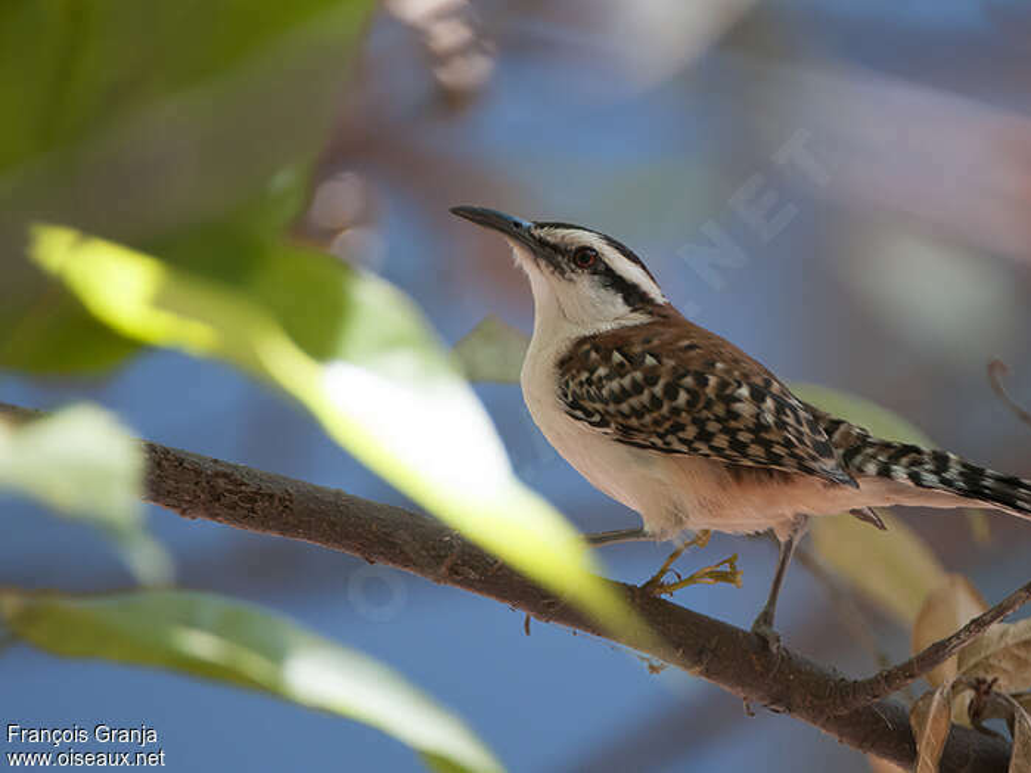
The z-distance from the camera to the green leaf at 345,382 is 32 cm.
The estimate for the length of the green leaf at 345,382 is 13 cm.
